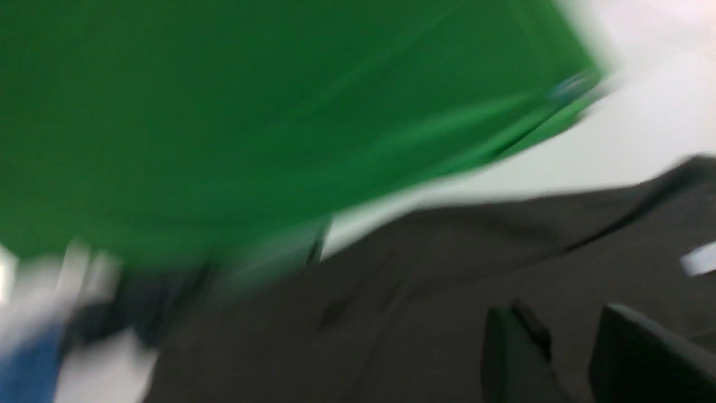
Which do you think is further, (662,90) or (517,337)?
(662,90)

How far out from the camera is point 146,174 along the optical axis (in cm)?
76.1

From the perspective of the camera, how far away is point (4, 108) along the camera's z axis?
0.715 metres

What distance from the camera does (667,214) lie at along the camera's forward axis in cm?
44.0

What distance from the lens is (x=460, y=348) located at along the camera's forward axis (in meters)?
0.445

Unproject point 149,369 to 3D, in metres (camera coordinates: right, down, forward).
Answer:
(-0.296, 0.215, 0.691)

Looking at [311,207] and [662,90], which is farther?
[311,207]

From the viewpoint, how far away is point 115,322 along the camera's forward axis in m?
0.782

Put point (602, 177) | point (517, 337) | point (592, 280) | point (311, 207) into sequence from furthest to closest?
point (311, 207) → point (602, 177) → point (592, 280) → point (517, 337)

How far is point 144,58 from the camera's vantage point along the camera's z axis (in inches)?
25.95

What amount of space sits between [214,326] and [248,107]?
0.299 metres

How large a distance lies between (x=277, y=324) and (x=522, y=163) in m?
0.362

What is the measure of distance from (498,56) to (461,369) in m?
0.395

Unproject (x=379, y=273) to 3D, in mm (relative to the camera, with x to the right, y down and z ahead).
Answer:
(13, 73, 593)

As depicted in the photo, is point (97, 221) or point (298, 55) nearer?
point (298, 55)

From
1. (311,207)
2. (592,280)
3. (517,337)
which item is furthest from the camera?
(311,207)

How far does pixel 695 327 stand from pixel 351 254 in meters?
0.393

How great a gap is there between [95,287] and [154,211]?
0.558 feet

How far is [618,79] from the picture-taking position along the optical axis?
681 millimetres

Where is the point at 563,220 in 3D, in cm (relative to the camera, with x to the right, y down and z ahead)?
(18.7, 1.0, 49.1)

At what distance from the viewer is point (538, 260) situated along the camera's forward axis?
0.483m

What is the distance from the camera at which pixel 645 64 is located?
0.677m

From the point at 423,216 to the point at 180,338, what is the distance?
38.1 centimetres
